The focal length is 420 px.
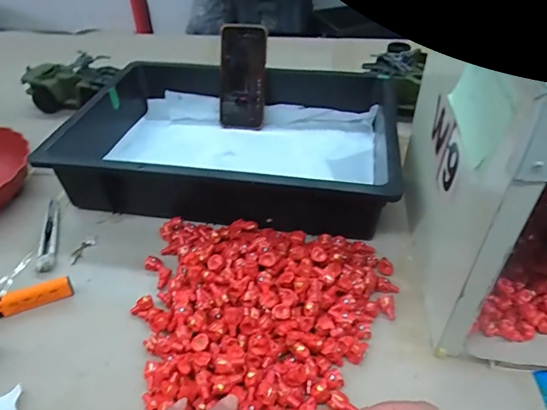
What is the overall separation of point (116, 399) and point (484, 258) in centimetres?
33.0

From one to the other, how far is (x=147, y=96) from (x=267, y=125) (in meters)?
0.229

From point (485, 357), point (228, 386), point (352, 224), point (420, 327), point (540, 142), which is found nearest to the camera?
point (540, 142)

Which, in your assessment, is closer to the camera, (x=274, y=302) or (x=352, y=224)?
(x=274, y=302)

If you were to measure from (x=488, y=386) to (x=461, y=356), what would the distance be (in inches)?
1.27

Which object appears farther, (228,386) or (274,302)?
(274,302)

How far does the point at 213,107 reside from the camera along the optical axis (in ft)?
2.396

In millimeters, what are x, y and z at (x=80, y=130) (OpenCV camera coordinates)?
(-272, -105, 591)

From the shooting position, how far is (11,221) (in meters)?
0.555

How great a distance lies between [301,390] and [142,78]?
0.598 m

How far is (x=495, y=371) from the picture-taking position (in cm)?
38.9

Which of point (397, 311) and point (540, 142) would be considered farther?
point (397, 311)

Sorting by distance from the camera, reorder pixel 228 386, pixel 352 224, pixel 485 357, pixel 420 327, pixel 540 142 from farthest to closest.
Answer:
pixel 352 224, pixel 420 327, pixel 485 357, pixel 228 386, pixel 540 142

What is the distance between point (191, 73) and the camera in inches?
32.35

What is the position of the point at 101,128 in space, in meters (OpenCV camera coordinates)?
(-0.263, -0.117, 0.644)

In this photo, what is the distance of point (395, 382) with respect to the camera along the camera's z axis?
38.5cm

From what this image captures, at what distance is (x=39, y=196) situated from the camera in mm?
598

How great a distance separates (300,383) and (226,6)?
7.713 feet

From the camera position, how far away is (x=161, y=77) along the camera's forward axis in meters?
0.780

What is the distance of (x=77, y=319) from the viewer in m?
0.443

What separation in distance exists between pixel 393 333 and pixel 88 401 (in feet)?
0.966

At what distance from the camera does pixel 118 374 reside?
1.278 ft

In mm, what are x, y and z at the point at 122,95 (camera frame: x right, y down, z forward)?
(-248, -181, 692)
